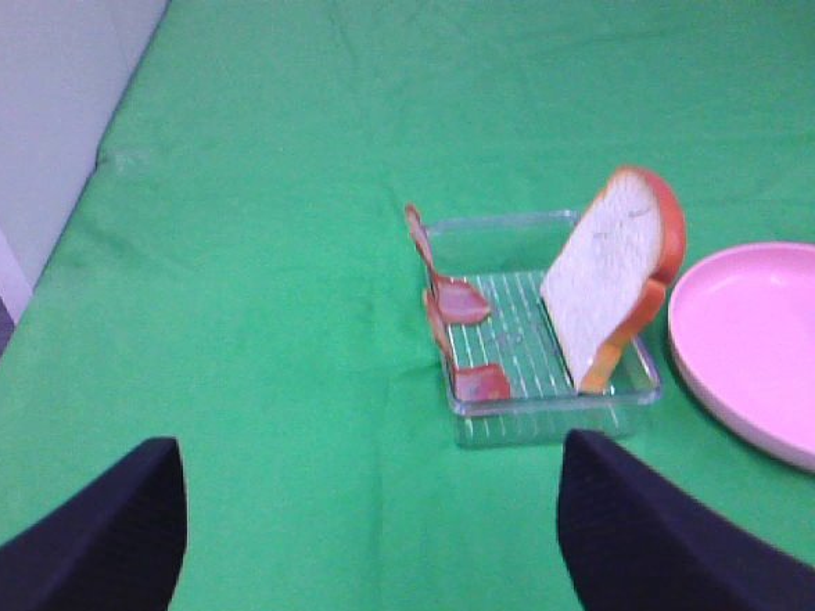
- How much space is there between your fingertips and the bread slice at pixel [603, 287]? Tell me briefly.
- Around 38.3 centimeters, I'd say.
